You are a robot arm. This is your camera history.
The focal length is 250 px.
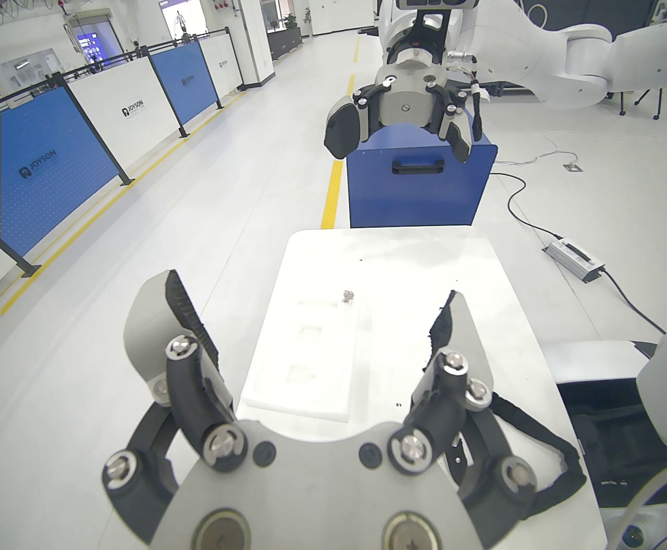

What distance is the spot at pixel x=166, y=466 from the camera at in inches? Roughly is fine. 3
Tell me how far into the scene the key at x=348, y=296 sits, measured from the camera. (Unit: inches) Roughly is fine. 23
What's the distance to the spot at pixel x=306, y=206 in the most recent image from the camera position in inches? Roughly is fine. 80
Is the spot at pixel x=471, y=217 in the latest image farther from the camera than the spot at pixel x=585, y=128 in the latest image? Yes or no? no
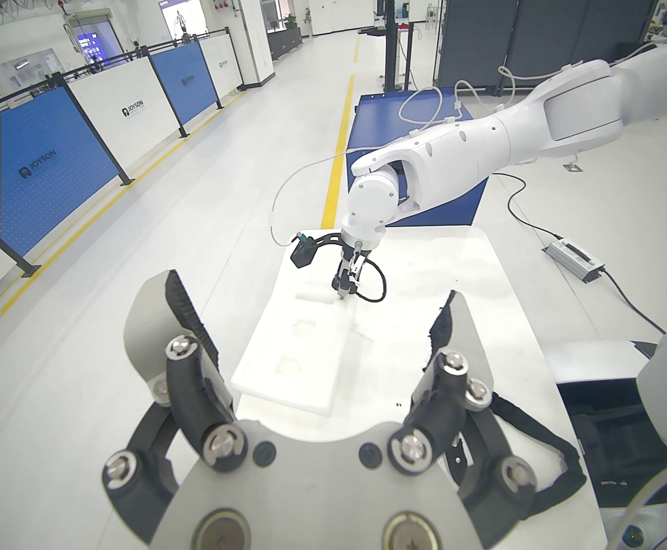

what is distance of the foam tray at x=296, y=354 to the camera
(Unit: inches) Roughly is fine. 20
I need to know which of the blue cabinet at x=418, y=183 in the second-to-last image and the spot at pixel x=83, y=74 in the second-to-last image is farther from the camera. spot at pixel x=83, y=74 in the second-to-last image
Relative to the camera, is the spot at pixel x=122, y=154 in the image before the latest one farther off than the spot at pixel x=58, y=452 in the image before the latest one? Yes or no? yes
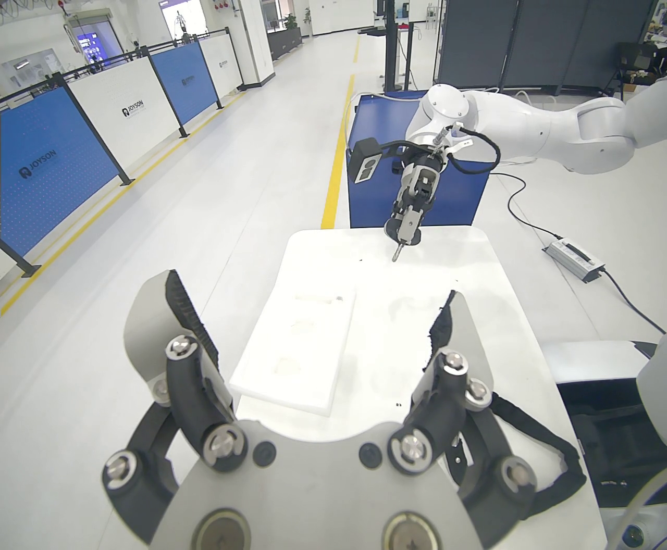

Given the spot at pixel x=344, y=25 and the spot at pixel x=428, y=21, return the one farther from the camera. spot at pixel x=344, y=25
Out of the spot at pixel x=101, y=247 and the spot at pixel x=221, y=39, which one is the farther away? spot at pixel x=221, y=39
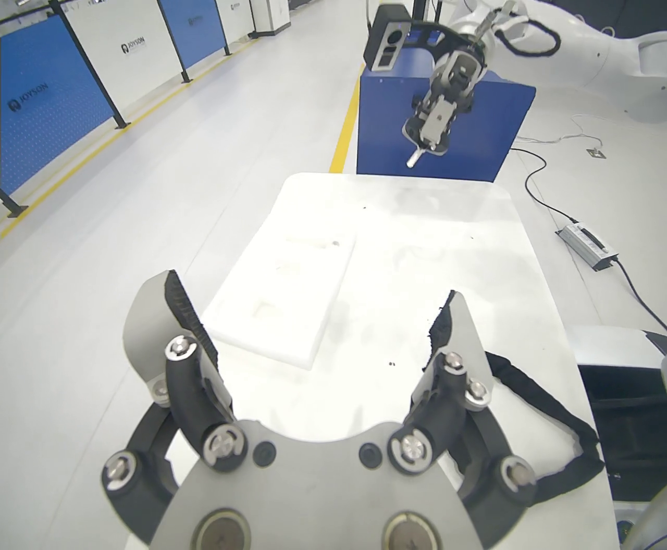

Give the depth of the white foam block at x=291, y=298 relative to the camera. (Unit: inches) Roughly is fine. 17
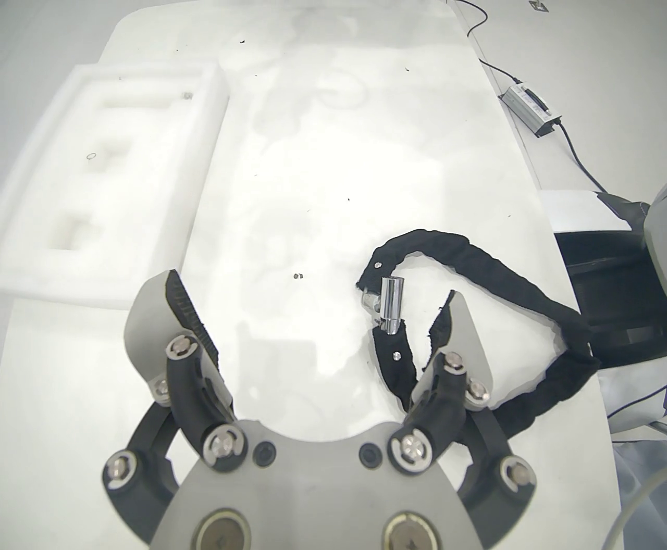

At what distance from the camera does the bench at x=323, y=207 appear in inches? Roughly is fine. 11
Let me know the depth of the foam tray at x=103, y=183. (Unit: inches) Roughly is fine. 10
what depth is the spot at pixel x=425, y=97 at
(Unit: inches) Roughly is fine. 13
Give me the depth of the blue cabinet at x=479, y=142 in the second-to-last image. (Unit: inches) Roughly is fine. 25
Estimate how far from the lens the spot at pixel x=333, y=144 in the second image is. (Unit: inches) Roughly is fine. 110
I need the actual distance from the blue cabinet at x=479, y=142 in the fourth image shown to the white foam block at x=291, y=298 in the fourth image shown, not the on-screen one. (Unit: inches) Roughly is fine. 25
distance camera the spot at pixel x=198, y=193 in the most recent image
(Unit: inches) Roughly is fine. 11
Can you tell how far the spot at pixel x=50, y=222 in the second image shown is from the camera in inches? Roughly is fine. 84
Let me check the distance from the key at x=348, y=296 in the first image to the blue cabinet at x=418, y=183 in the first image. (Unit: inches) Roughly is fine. 17
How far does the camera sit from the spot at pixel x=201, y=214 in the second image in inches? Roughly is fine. 86
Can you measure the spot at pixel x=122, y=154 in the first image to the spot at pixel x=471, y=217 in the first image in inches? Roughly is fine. 147
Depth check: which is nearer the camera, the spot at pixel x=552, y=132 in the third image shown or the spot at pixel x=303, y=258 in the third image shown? spot at pixel x=552, y=132 in the third image shown
